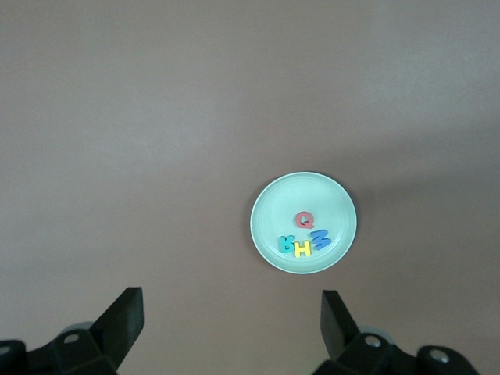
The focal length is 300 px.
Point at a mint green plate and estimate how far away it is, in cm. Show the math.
Pixel: (301, 191)
Endpoints: (251, 223), (356, 223)
Apparent size = 356 - 251 = 105 px
Actual size ≈ 19.9 cm
Depth = focal length * actual size / apparent size = 300 * 19.9 / 105 = 56.9 cm
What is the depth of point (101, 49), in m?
0.556
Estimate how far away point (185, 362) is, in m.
0.660
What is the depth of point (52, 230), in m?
0.619
